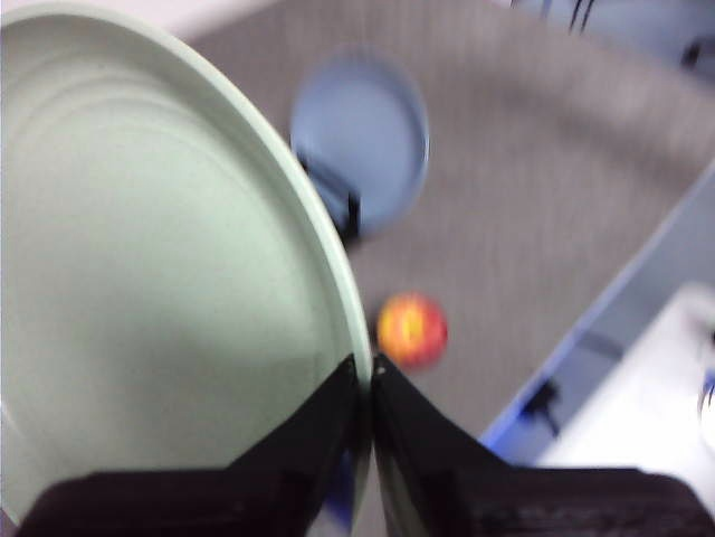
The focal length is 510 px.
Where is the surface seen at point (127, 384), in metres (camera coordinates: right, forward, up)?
(-0.083, 0.177, -0.040)

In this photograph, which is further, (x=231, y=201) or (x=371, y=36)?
(x=371, y=36)

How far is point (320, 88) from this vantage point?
1.936ft

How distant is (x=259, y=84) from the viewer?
772mm

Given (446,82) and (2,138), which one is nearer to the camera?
(2,138)

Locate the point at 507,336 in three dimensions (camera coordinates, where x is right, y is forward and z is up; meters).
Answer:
(0.157, 0.564, -0.074)

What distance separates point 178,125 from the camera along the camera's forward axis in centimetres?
14.7

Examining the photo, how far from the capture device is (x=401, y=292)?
590 millimetres

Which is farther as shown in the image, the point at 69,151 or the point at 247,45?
the point at 247,45

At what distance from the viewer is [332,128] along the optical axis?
2.003 feet

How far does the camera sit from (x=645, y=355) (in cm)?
57.4

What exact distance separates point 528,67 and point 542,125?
13.3cm

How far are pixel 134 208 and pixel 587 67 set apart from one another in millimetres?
837

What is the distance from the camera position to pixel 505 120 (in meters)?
0.743

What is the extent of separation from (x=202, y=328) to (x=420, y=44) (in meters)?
0.790

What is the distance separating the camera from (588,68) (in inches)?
31.96

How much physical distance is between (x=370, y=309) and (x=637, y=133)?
18.95 inches
